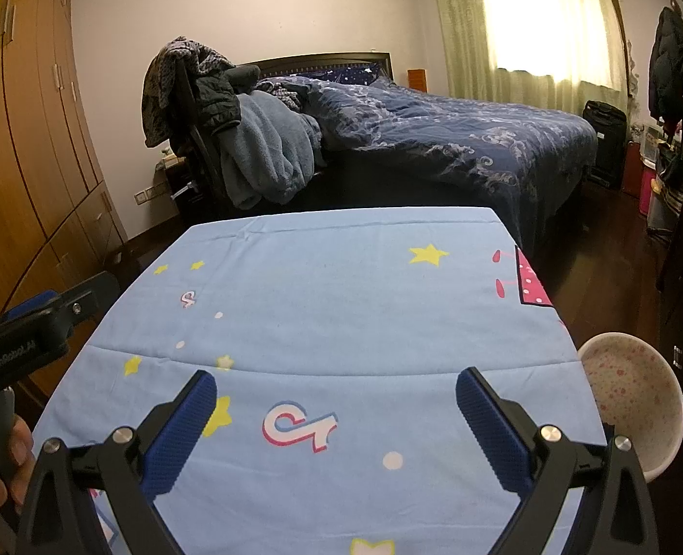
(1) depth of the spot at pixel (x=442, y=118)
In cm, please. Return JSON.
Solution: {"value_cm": 82.7}
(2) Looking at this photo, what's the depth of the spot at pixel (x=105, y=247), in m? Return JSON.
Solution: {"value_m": 1.007}
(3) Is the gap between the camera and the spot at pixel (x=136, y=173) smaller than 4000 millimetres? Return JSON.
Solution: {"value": true}
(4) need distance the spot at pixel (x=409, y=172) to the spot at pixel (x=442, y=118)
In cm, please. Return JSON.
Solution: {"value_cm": 29.8}
